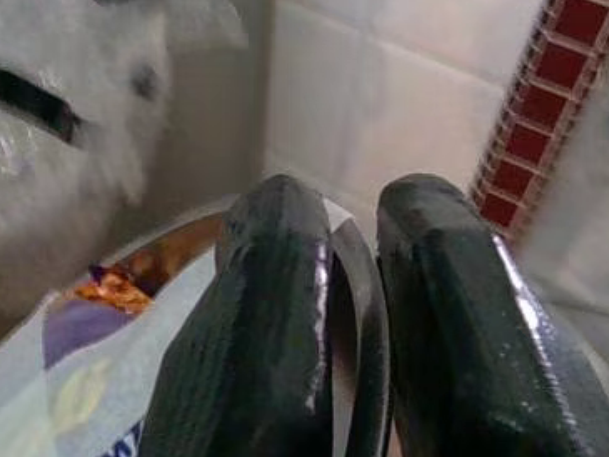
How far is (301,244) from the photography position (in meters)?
0.074

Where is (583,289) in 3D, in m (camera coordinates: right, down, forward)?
(0.462, 0.100, 1.129)

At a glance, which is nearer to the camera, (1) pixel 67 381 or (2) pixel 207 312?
(2) pixel 207 312

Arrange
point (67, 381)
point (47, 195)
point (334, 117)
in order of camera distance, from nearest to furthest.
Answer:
point (67, 381) < point (47, 195) < point (334, 117)

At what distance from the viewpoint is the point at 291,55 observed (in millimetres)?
792

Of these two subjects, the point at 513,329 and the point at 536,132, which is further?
the point at 536,132

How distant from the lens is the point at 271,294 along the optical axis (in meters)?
0.067

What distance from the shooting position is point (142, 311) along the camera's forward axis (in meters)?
0.171

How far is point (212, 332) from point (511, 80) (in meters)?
0.670

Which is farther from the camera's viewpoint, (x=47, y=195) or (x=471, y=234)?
(x=47, y=195)

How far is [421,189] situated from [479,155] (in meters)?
0.688

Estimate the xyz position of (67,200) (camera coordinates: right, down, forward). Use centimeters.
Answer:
(-12.4, -1.5, 35.3)

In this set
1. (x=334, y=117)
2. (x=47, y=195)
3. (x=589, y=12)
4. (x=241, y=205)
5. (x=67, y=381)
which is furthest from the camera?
(x=334, y=117)

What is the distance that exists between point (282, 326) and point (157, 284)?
4.98 inches

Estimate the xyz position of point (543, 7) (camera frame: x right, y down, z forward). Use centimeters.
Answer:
(22.4, -20.7, 61.4)

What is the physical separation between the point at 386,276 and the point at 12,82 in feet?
0.779

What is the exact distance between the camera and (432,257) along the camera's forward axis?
0.238 ft

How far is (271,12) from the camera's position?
0.760 m

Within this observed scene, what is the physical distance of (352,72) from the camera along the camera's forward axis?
76.7 centimetres

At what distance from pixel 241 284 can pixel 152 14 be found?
0.288 metres

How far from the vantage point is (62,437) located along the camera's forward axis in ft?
0.463

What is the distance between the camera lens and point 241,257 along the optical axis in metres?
0.073

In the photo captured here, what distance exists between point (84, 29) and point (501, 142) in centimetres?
53.0
